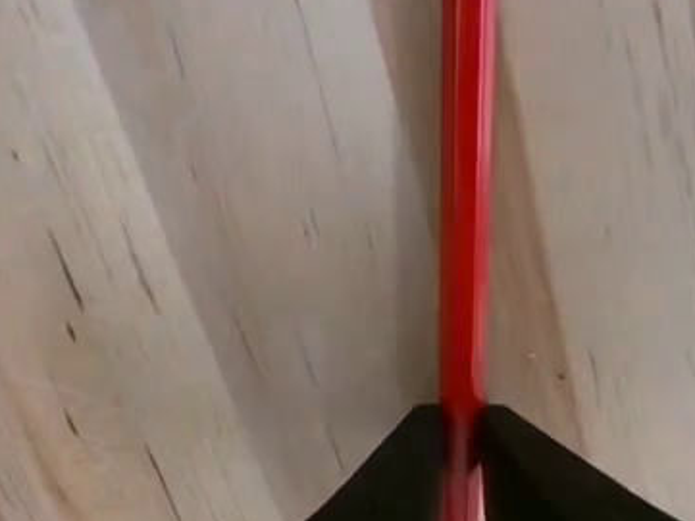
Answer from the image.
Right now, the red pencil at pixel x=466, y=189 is 4.1 cm from the gripper tips.
